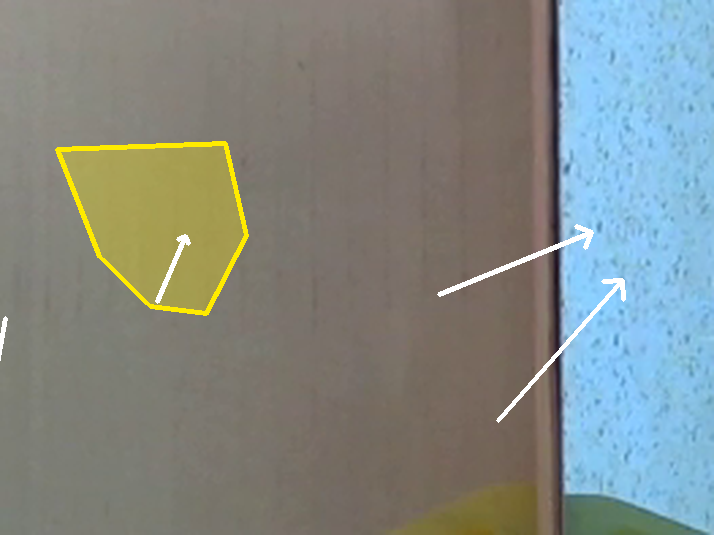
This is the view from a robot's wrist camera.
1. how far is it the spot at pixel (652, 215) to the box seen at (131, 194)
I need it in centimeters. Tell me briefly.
About 25.9 cm.
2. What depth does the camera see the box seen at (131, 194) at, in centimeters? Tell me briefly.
Looks like 12.5 cm.
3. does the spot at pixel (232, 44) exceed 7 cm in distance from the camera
Yes.
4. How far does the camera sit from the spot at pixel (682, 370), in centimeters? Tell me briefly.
It's roughly 38.3 cm from the lens.
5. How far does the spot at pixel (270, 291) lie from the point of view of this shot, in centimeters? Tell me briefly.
Close to 12.4 cm.
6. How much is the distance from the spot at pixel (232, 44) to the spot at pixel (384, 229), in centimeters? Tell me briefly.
I get 2.7 cm.
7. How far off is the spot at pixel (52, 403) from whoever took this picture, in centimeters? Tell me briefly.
Maybe 12.9 cm.
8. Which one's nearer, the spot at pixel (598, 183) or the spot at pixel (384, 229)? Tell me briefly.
Closer: the spot at pixel (384, 229)
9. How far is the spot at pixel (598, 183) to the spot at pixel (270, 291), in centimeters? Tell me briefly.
About 21.7 cm apart.
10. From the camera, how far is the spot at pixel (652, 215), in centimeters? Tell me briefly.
Around 35.2 cm.
